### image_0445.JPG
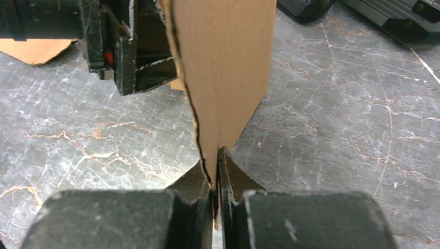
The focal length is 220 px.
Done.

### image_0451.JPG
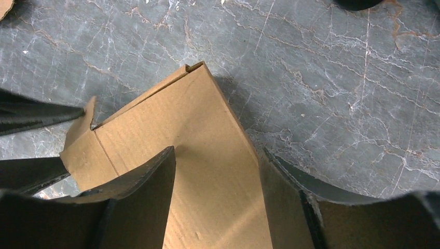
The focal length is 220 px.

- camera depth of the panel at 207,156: 15.5cm
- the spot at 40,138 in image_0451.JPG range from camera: 24.9cm
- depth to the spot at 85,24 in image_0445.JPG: 14.3cm
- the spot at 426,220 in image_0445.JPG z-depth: 17.5cm
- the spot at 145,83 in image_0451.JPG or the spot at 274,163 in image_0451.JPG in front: the spot at 274,163 in image_0451.JPG
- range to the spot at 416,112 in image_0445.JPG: 20.9cm
